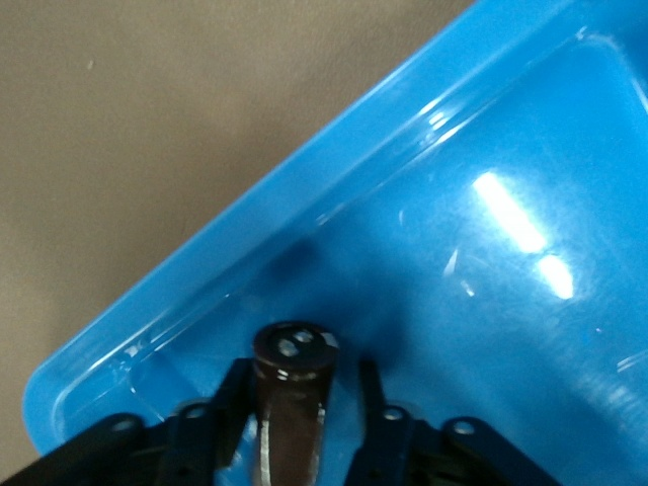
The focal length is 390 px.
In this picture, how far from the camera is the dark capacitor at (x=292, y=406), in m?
0.126 m or so.
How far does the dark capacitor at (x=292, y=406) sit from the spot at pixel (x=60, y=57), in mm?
Around 137 mm.
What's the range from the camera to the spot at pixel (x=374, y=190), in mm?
Around 131 mm.
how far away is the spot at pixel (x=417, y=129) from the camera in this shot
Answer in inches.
Estimated at 4.7 in.
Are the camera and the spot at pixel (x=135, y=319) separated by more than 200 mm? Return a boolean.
False
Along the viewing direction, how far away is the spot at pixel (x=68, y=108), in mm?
Looks like 134 mm.
